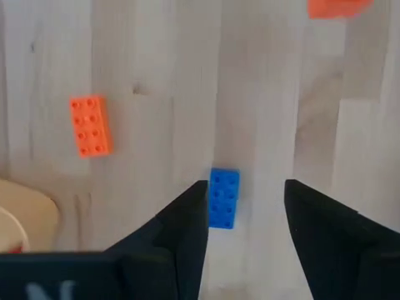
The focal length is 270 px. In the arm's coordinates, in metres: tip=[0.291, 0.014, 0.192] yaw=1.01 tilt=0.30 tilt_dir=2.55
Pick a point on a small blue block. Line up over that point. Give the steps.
Small blue block: pixel (223, 198)
Spot straight below the gripper: (226, 154)
Offset right in the image ≈ -0.004 m
Offset up in the image ≈ -0.046 m
Image right, in the arm's axes = (cos(yaw), sin(yaw)) = (cos(1.01), sin(1.01)) = (0.532, 0.847)
Image up, in the arm's axes = (-sin(yaw), cos(yaw)) = (-0.847, 0.532)
Move = offset right × image right + offset up × image up = -0.004 × (0.532, 0.847) + (-0.046) × (-0.847, 0.532) = (0.037, -0.028) m
Goal = tip + move = (0.291, 0.014) + (0.037, -0.028) = (0.328, -0.014) m
Length of the move = √(0.037² + (-0.028)²) = 0.046 m
Lined up before the move (within 0.02 m)? 0.046 ≥ 0.02, so no
